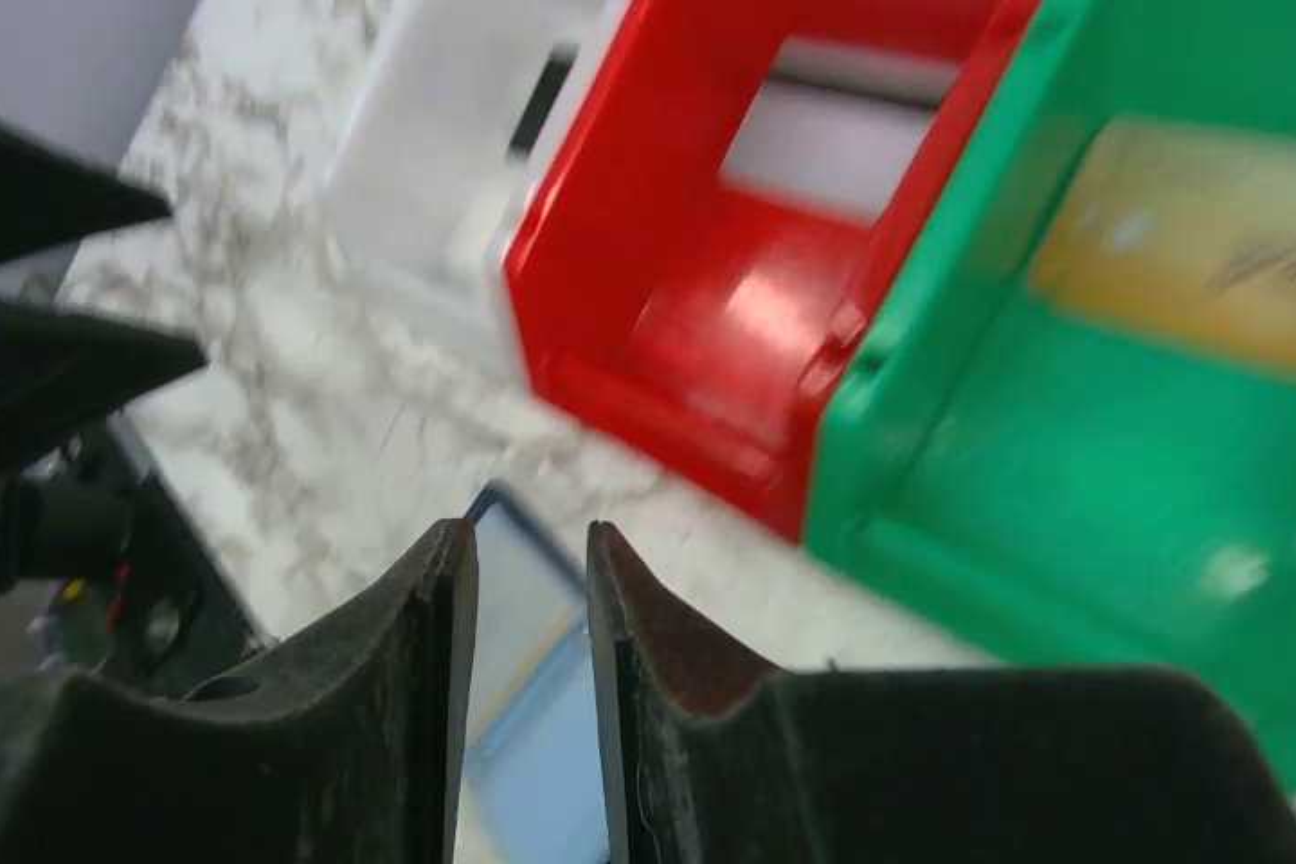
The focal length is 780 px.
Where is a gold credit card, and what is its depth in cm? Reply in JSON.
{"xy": [1174, 256], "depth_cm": 22.6}
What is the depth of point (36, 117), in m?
0.590
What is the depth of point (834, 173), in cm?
28.6
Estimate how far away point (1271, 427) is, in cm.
21.0
